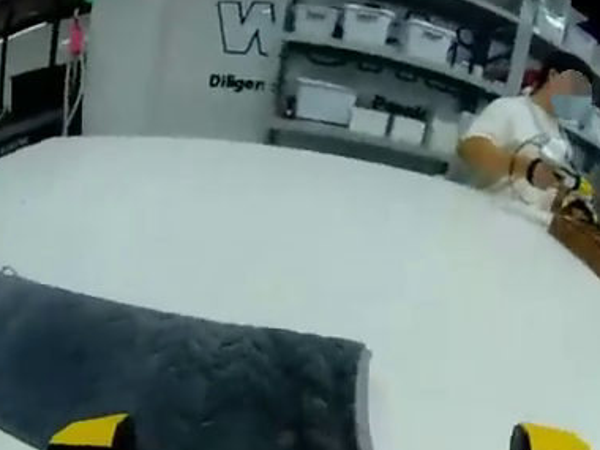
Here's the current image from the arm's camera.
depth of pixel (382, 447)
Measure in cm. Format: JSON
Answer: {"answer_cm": 17.6}
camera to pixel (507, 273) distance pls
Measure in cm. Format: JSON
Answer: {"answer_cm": 44.6}
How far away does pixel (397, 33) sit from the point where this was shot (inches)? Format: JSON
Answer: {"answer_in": 78.4}
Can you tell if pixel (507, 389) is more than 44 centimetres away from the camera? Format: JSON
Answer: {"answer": false}
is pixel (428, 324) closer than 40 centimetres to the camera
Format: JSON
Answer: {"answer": true}
